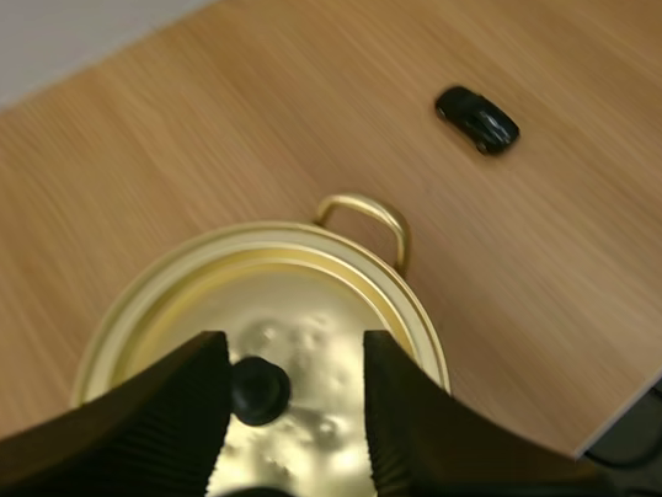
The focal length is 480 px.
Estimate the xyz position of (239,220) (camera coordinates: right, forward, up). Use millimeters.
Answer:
(-63, 335, 19)

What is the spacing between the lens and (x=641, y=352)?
0.936 feet

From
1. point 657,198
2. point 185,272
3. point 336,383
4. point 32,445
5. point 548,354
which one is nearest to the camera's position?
point 32,445

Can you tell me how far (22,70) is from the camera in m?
0.371

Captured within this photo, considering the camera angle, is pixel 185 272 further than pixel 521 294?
No

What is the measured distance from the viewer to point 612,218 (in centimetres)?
32.0

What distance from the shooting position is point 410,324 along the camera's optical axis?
230 millimetres

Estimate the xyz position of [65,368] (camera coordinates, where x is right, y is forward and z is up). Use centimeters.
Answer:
(-16.4, 30.3, -7.4)

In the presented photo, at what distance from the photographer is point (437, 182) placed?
338mm

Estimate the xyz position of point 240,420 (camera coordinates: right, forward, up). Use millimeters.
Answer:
(-37, 200, -70)

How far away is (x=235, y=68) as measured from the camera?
389 millimetres

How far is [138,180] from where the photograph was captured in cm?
35.3

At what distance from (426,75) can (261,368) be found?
27.6 centimetres

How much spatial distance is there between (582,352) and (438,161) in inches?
6.22

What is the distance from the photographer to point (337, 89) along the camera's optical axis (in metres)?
0.375

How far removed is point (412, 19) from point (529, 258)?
0.230 meters

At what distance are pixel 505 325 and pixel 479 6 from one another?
27.9 centimetres

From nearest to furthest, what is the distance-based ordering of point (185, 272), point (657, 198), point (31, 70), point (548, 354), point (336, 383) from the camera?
point (336, 383) → point (185, 272) → point (548, 354) → point (657, 198) → point (31, 70)

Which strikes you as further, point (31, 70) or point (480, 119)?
point (31, 70)

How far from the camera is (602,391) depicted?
0.278m

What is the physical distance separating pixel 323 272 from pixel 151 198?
0.544 ft

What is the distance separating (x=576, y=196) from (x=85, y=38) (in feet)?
1.298

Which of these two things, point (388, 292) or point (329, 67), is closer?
point (388, 292)
